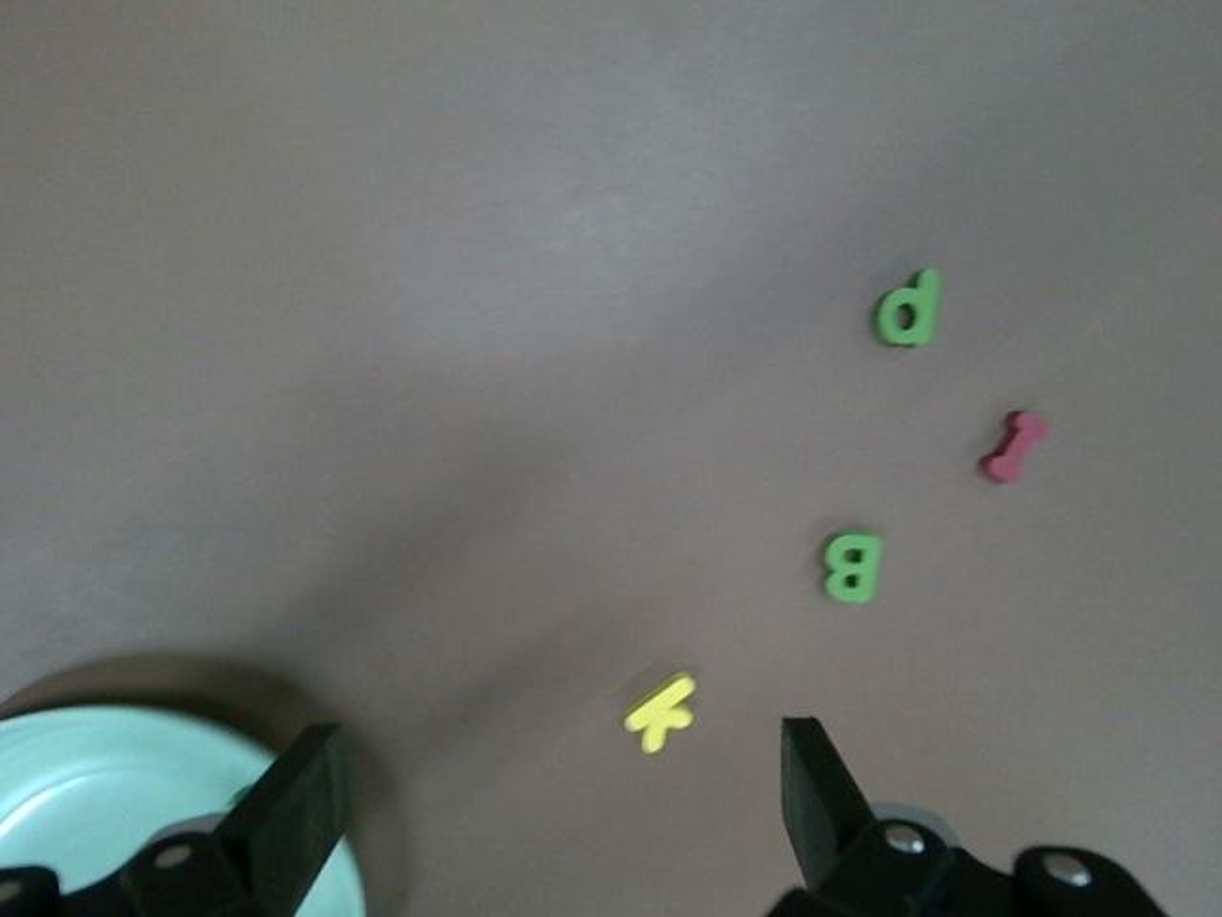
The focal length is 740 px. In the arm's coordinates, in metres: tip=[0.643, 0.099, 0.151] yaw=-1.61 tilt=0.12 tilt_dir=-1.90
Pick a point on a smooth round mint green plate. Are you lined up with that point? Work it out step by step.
Smooth round mint green plate: pixel (96, 778)
Going straight down, the gripper lands at: (545, 549)
Error right in the image ≈ -0.184 m
Error up in the image ≈ -0.086 m
Image right, in the arm's axes = (cos(yaw), sin(yaw)) = (cos(-1.61), sin(-1.61)) = (-0.039, -0.999)
Image up, in the arm's axes = (-sin(yaw), cos(yaw)) = (0.999, -0.039)
Move = error right × image right + error up × image up = -0.184 × (-0.039, -0.999) + (-0.086) × (0.999, -0.039) = (-0.079, 0.187) m
Goal = tip + move = (0.643, 0.099) + (-0.079, 0.187) = (0.564, 0.286) m
Distance to move = √((-0.079)² + 0.187²) = 0.203 m
Lined up (within 0.02 m)? 0.203 ≥ 0.02, so no
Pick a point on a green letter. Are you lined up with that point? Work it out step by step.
Green letter: pixel (854, 553)
Going straight down, the gripper lands at: (545, 549)
Error right in the image ≈ 0.140 m
Error up in the image ≈ -0.009 m
Image right, in the arm's axes = (cos(yaw), sin(yaw)) = (cos(-1.61), sin(-1.61)) = (-0.039, -0.999)
Image up, in the arm's axes = (-sin(yaw), cos(yaw)) = (0.999, -0.039)
Move = error right × image right + error up × image up = 0.140 × (-0.039, -0.999) + (-0.009) × (0.999, -0.039) = (-0.014, -0.140) m
Goal = tip + move = (0.643, 0.099) + (-0.014, -0.140) = (0.629, -0.041) m
Distance to move = √((-0.014)² + (-0.140)²) = 0.141 m
Lined up (within 0.02 m)? 0.141 ≥ 0.02, so no
